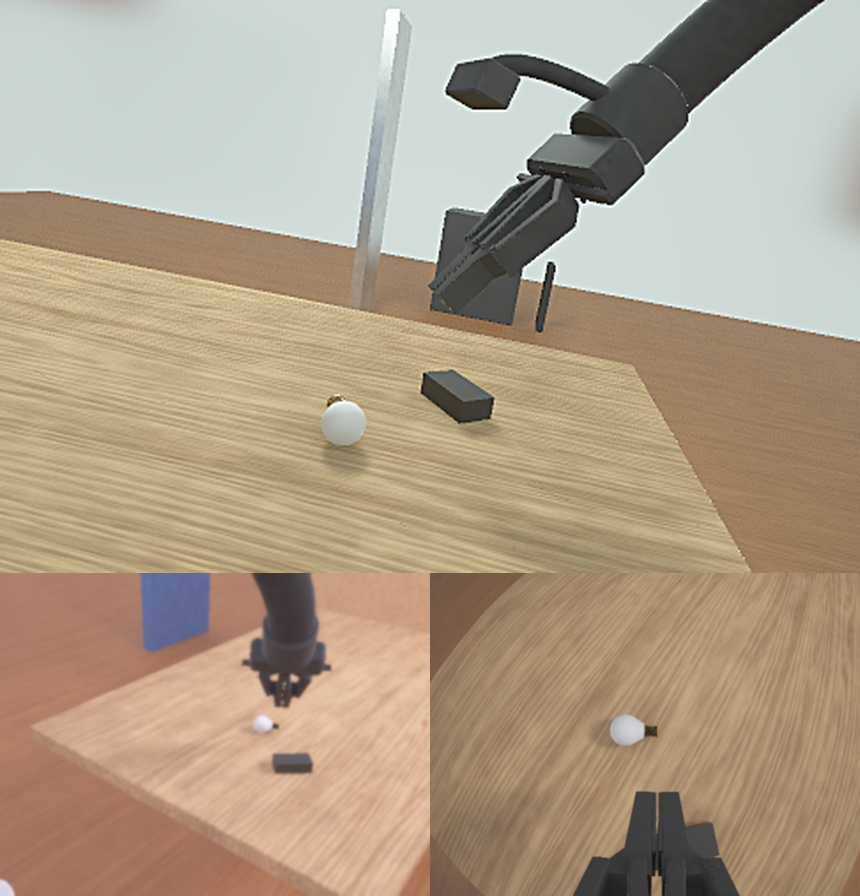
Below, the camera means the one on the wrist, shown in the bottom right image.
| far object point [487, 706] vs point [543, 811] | Point [487, 706] |
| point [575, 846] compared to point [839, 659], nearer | Point [575, 846] |
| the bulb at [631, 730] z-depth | 22.2 cm |
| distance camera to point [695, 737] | 24.8 cm |
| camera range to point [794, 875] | 20.1 cm |
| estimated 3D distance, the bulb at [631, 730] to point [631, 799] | 6.8 cm |
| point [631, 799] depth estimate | 23.2 cm |
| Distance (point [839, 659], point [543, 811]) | 44.9 cm |
